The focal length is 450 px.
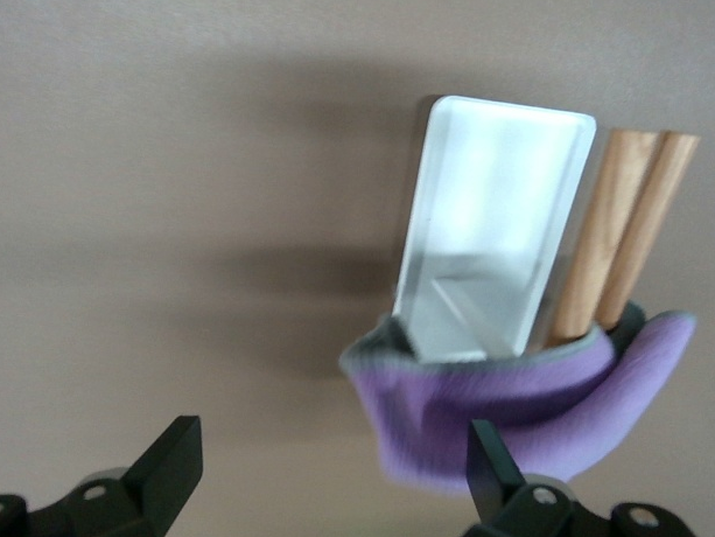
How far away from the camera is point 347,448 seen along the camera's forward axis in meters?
0.37

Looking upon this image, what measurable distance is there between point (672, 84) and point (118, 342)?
0.39 meters

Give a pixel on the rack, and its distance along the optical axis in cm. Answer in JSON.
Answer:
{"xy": [489, 234], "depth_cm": 30.1}

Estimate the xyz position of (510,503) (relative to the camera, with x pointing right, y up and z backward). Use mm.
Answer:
(35, -54, -103)

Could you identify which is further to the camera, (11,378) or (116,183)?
(11,378)

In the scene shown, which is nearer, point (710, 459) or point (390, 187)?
point (390, 187)

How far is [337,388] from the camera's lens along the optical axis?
340mm

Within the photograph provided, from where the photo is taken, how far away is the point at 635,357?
19.8 centimetres

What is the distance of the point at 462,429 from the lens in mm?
183

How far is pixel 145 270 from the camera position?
281 mm

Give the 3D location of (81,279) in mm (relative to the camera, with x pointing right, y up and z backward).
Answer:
(-169, -7, -277)

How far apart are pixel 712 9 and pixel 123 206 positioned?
36.8cm

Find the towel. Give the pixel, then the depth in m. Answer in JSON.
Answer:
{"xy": [537, 410], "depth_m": 0.184}

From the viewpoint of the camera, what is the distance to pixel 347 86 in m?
0.26

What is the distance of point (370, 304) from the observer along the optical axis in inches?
12.39

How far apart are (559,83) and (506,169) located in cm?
5.9

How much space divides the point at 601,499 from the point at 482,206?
35.0 centimetres

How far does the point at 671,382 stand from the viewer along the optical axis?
39.0 centimetres

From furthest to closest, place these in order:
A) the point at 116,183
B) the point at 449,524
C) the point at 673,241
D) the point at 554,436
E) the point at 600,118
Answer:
1. the point at 449,524
2. the point at 673,241
3. the point at 600,118
4. the point at 116,183
5. the point at 554,436
